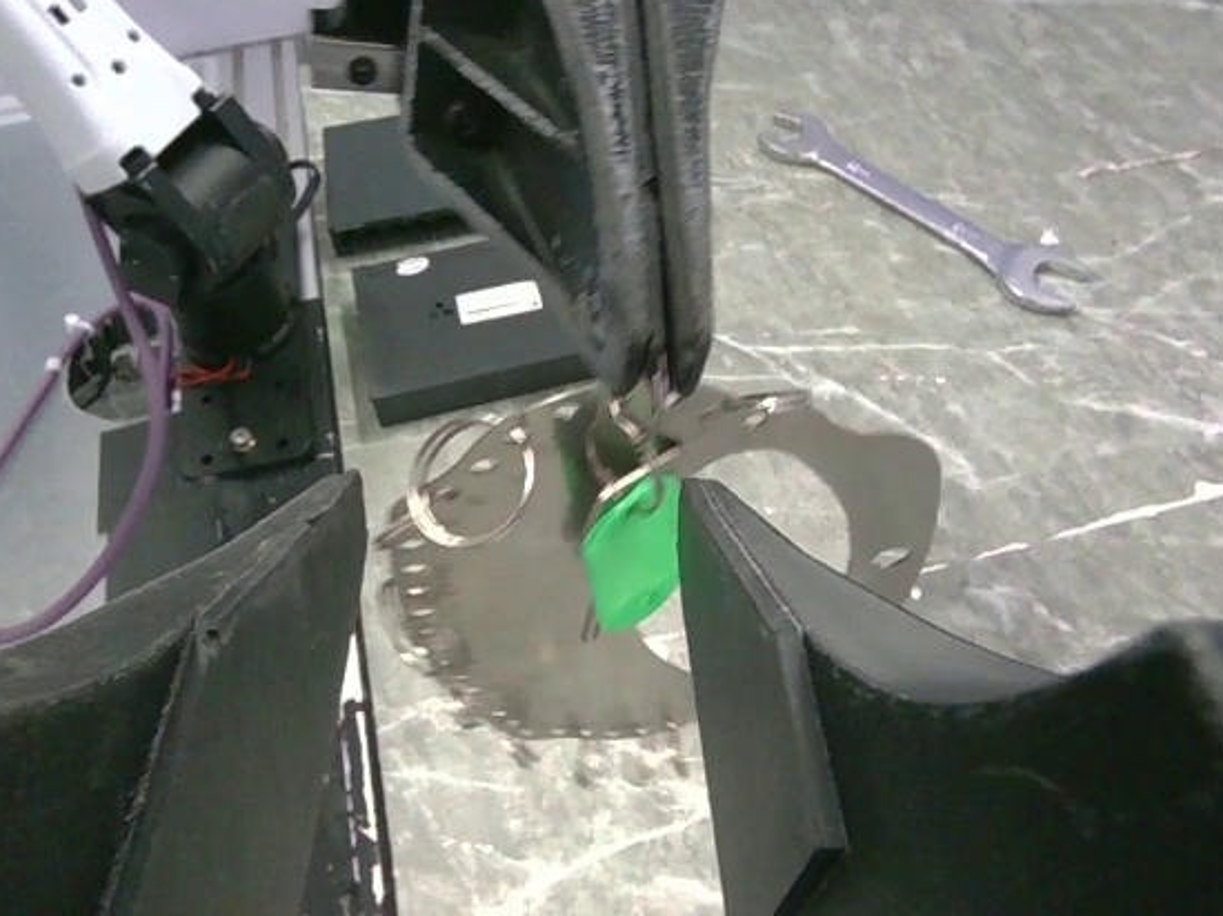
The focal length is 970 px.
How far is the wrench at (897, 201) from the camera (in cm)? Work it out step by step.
Actual size ≈ 19.2 cm
Edges: (767, 134), (1040, 275)
Size in the image = √((1040 − 767)² + (275 − 134)²) = 307 px
Depth = focal length × actual size ÷ size in the image = 970 × 19.2 ÷ 307 = 60.7 cm
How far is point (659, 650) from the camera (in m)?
0.441
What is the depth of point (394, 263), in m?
0.565
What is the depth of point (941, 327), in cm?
54.1
